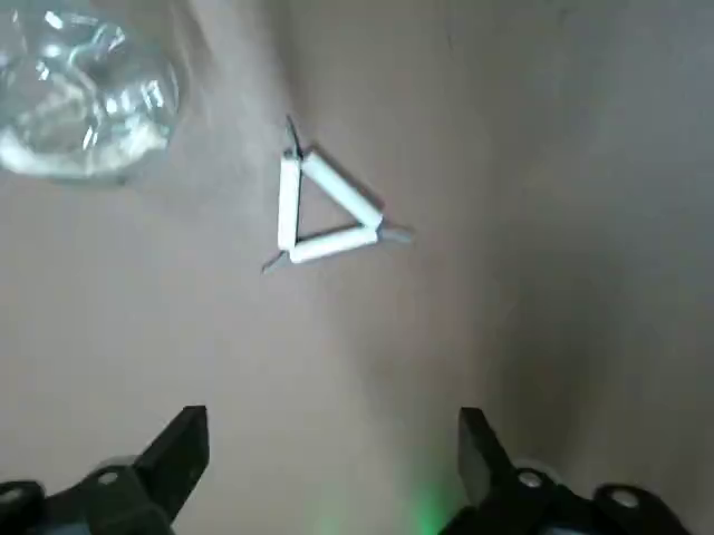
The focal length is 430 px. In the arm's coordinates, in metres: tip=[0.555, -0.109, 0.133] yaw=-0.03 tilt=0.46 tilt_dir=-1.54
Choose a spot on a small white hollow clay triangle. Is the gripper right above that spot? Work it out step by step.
Small white hollow clay triangle: at (325, 215)
Spot straight below the gripper: (341, 237)
Error right in the picture ≈ -0.010 m
Error up in the picture ≈ 0.013 m
Picture right, in the arm's axes = (cos(yaw), sin(yaw)) = (cos(-0.03), sin(-0.03)) = (1.000, -0.030)
Picture up, in the arm's axes = (-sin(yaw), cos(yaw)) = (0.030, 1.000)
Move = error right × picture right + error up × picture up = -0.010 × (1.000, -0.030) + 0.013 × (0.030, 1.000) = (-0.010, 0.013) m
Target = tip + move = (0.555, -0.109) + (-0.010, 0.013) = (0.545, -0.096) m
Distance to move = √((-0.010)² + 0.013²) = 0.016 m
Lined up (within 0.02 m)? 0.016 < 0.02, so yes
